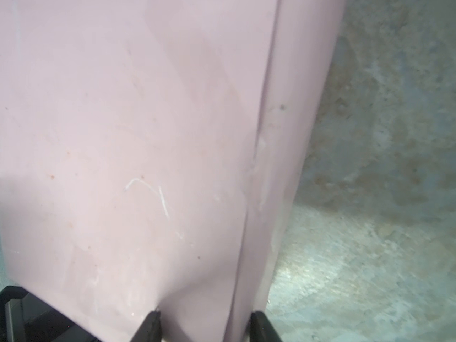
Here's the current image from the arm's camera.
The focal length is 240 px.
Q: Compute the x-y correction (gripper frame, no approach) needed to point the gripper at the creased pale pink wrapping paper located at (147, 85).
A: Left by 2.0 centimeters, up by 8.1 centimeters
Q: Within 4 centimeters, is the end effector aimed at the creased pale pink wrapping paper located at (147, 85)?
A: No
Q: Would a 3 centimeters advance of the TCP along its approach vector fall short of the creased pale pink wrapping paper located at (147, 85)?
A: No
